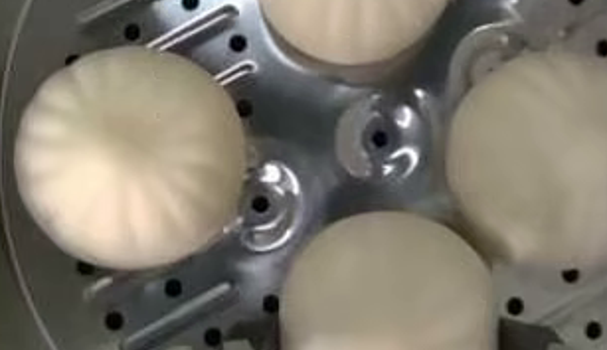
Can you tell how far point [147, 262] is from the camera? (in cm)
Approximately 22 centimetres.
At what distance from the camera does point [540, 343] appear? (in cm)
Approximately 19 centimetres.
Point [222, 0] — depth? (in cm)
Approximately 26 centimetres.
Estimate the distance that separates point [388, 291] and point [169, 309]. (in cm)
Approximately 8 centimetres.
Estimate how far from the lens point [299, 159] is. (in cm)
Approximately 25 centimetres.
